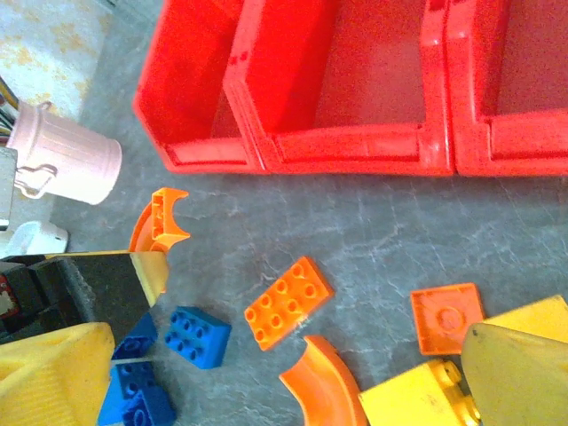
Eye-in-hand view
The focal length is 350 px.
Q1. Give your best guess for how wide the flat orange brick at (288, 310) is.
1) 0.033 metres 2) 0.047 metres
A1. 1)

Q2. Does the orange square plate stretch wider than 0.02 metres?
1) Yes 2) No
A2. 1)

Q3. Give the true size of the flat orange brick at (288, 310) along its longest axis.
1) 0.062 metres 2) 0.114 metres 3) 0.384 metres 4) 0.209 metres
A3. 1)

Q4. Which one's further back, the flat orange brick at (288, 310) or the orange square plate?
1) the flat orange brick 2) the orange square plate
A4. 1)

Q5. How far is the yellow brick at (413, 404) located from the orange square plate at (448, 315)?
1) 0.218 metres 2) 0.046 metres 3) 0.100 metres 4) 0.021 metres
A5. 2)

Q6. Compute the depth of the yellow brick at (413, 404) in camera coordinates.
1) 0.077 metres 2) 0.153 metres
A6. 2)

